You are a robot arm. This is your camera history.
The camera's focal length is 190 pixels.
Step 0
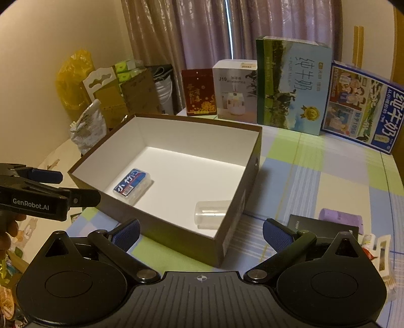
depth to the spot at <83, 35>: 105.7 cm
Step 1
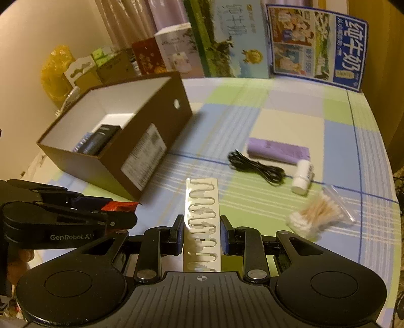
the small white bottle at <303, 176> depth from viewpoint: 24.4 cm
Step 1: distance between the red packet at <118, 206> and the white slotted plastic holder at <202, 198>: 10.8 cm
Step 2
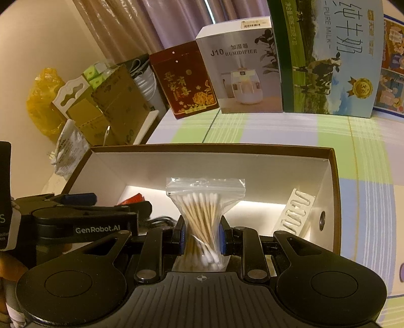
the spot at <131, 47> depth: 122.8 cm
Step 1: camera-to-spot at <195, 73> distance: 54.4 cm
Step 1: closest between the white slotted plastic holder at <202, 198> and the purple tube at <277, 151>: The white slotted plastic holder
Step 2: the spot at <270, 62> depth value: 26.3 cm
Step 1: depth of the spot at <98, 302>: 3.8 cm
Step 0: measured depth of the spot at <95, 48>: 124.6 cm
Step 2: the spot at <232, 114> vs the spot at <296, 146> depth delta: 23.7 cm
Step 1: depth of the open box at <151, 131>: 30.6 cm
